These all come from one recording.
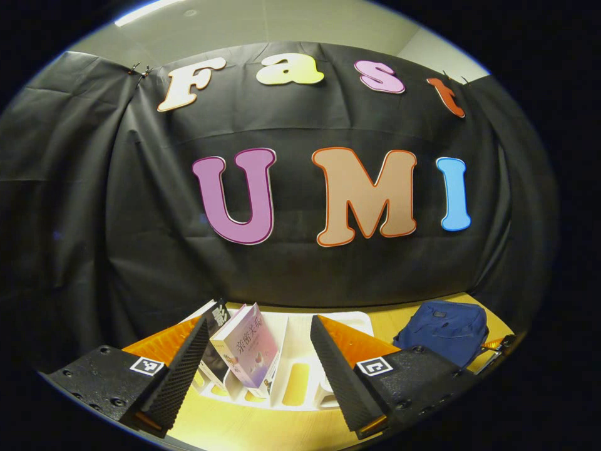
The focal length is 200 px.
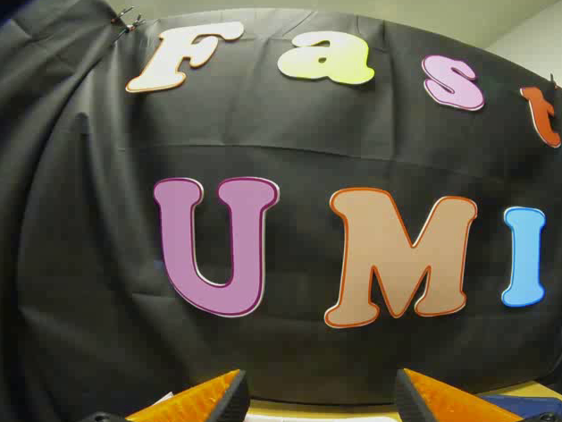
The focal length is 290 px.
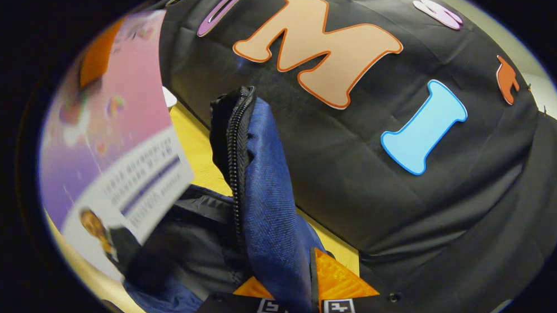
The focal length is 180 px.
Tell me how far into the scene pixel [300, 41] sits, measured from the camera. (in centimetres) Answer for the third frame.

36.8

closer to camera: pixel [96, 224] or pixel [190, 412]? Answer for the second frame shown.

pixel [190, 412]

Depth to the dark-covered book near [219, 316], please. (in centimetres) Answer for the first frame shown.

36.7

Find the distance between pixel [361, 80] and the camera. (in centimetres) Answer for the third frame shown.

37.8

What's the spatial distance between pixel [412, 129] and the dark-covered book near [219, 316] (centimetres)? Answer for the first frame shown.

81.7

